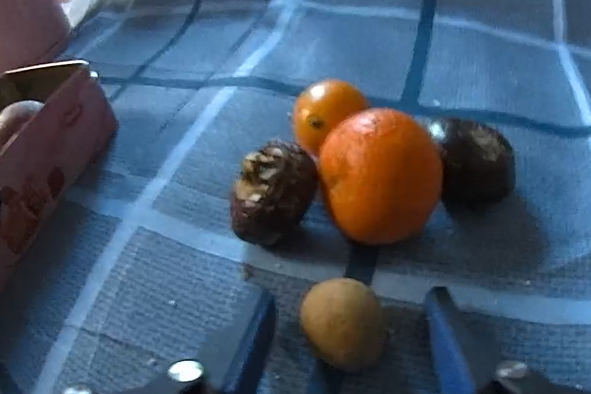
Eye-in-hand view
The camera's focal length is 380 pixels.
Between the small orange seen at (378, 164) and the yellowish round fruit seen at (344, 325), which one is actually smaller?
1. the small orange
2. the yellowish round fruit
2.
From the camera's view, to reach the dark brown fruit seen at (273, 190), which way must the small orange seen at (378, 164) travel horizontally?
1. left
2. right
1.
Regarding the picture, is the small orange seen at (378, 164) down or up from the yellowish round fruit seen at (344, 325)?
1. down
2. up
2.
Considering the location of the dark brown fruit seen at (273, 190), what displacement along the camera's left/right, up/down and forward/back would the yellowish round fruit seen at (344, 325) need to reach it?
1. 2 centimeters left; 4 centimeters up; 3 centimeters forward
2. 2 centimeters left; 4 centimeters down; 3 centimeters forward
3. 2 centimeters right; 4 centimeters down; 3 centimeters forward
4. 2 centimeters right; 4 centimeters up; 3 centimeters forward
1.
